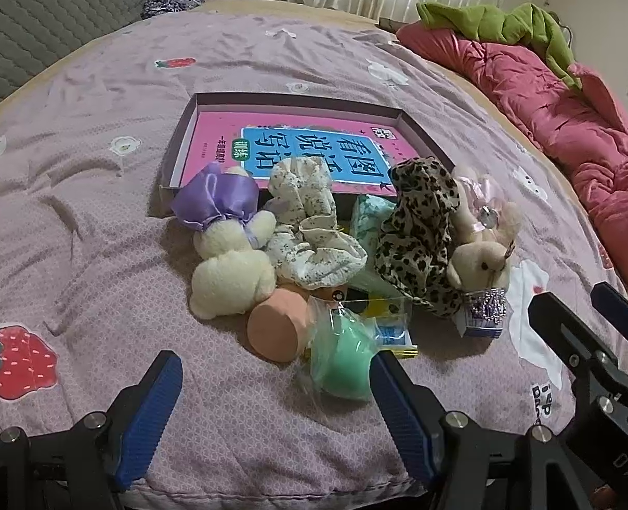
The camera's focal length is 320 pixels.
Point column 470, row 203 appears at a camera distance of 210mm.
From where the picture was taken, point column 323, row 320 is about 170mm away.
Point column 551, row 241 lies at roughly 363mm from the camera.
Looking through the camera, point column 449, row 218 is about 207mm away.
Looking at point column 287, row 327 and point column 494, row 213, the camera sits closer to point column 287, row 327.
